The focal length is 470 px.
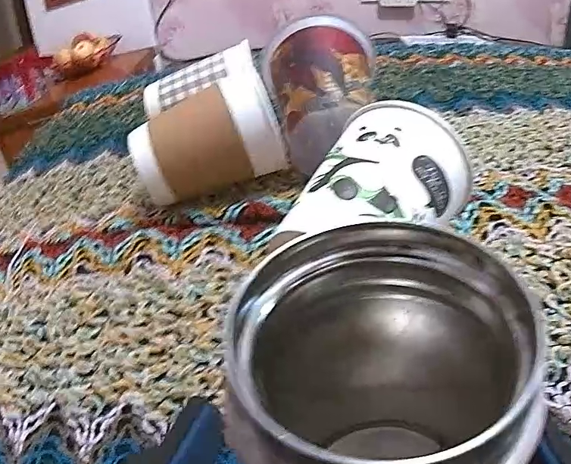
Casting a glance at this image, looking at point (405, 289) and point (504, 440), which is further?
point (405, 289)

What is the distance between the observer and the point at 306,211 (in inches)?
6.96

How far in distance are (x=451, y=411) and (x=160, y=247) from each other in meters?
0.195

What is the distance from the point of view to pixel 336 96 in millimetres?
259

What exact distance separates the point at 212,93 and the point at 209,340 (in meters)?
0.141

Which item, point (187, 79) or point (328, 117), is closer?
point (328, 117)

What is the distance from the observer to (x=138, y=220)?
0.282 metres

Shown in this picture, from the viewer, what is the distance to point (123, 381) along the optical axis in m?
0.190

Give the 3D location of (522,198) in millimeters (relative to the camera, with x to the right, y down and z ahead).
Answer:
(141, -23, 255)

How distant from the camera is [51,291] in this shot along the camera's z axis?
0.249 metres

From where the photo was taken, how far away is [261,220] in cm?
26.6

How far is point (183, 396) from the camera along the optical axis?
0.182 meters

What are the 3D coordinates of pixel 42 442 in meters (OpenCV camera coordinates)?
(-0.112, 0.088, 0.171)

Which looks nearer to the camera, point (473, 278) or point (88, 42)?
point (473, 278)

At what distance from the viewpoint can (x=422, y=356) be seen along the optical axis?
0.100 m

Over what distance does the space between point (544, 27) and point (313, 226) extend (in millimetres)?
1808

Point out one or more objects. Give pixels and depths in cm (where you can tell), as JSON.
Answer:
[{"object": "pink steel cup", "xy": [385, 405], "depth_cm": 10.8}, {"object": "checked cup", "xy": [199, 79]}, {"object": "brown-sleeved cup", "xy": [207, 140], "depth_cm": 25.7}, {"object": "woven cloth", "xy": [55, 322], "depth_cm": 22.6}, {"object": "panda paper cup", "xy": [381, 170], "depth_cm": 18.3}, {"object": "dark printed tumbler", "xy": [320, 79], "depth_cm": 27.1}]

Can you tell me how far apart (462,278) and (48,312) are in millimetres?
223
